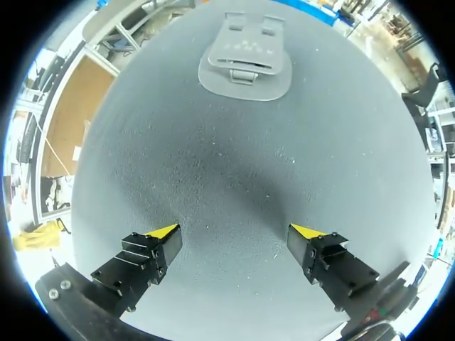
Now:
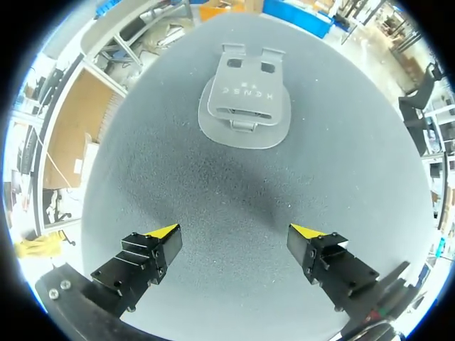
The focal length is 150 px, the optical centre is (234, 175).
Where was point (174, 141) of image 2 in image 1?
[172, 95]
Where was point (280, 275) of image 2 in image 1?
[284, 248]
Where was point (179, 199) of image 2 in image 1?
[173, 153]
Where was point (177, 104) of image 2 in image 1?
[178, 64]
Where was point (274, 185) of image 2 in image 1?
[276, 138]
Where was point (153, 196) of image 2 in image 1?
[146, 151]
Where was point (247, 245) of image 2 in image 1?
[246, 206]
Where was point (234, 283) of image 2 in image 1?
[232, 256]
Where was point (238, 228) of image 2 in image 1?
[237, 185]
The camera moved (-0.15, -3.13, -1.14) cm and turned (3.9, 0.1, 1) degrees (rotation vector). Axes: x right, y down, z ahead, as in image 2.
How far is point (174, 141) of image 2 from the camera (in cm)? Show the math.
In image 1: (172, 95)
Lens distortion: too large to triangulate
Depth by eye ≈ 12.8 cm
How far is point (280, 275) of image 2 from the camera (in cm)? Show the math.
In image 1: (284, 248)
Lens distortion: too large to triangulate
Depth by eye ≈ 12.4 cm
